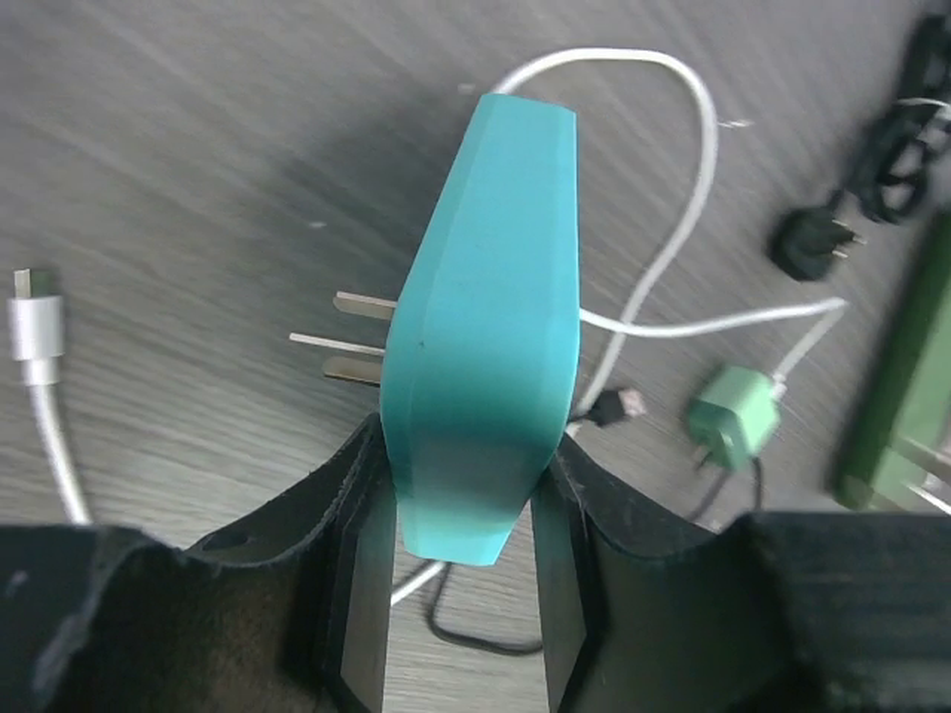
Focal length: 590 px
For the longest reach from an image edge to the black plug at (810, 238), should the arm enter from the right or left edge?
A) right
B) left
B
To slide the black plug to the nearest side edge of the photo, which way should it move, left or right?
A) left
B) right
B
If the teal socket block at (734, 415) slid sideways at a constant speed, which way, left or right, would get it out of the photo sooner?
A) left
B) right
B
